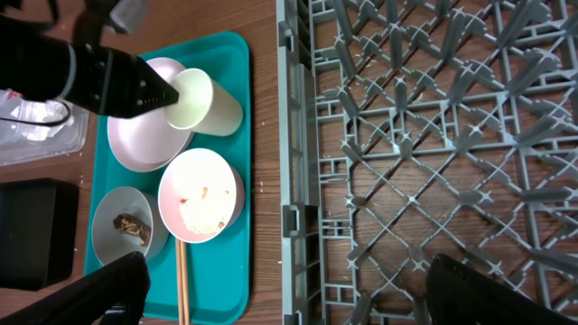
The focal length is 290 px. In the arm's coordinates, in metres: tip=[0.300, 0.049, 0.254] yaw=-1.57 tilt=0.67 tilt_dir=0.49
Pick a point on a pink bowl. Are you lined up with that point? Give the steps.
Pink bowl: at (200, 168)
Spot straight below the gripper: (366, 225)
Error right in the image ≈ -0.215 m
Error up in the image ≈ 0.071 m
Image right, in the arm's axes = (cos(yaw), sin(yaw)) = (cos(-1.57), sin(-1.57)) = (0.001, -1.000)
Image up, in the arm's axes = (-sin(yaw), cos(yaw)) = (1.000, 0.001)
Move = error right × image right + error up × image up = -0.215 × (0.001, -1.000) + 0.071 × (1.000, 0.001) = (0.071, 0.215) m
New position = tip + move = (0.300, 0.049) + (0.071, 0.215) = (0.371, 0.264) m
Length of the move = √(0.071² + 0.215²) = 0.226 m
Lined up (within 0.02 m)? 0.226 ≥ 0.02, so no
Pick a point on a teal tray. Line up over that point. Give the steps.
Teal tray: at (215, 53)
Spot straight below the gripper: (366, 225)
Error right in the image ≈ -0.220 m
Error up in the image ≈ 0.255 m
Image right, in the arm's axes = (cos(yaw), sin(yaw)) = (cos(-1.57), sin(-1.57)) = (0.001, -1.000)
Image up, in the arm's axes = (-sin(yaw), cos(yaw)) = (1.000, 0.001)
Move = error right × image right + error up × image up = -0.220 × (0.001, -1.000) + 0.255 × (1.000, 0.001) = (0.255, 0.220) m
New position = tip + move = (0.300, 0.049) + (0.255, 0.220) = (0.555, 0.269) m
Length of the move = √(0.255² + 0.220²) = 0.337 m
Lined up already (within 0.02 m)? 0.337 ≥ 0.02, so no
